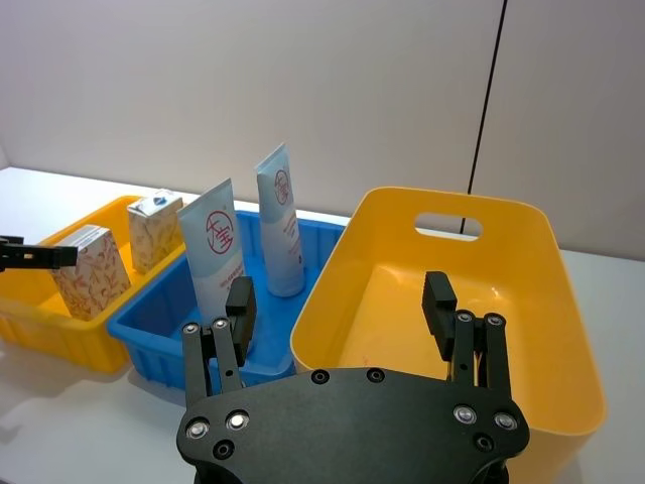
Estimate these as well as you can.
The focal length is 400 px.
What is the direct line distance between the spot at (150, 388) and the spot at (78, 242) (metres)? Reply in plain English. I'd say 0.157 m.
From where the camera stands, is the spot at (196, 263) or the spot at (25, 285) closer? Reply in plain English. Looks like the spot at (196, 263).
What's the camera's distance to the spot at (83, 246) (metres)? Reply in plain English. The depth is 0.377 m.
So how far away from us is the spot at (135, 266) in this picture (metres)? Reply in plain English. 0.503 m.
For the spot at (78, 242) and the spot at (171, 48), which is farther from the camera? Reply in plain English. The spot at (171, 48).
What's the camera's distance to the spot at (150, 388) (metres)? Reply in plain English. Its depth is about 0.370 m.
How far is the spot at (25, 285) to the spot at (171, 48) (metres)? Reply in plain English. The distance is about 0.394 m.
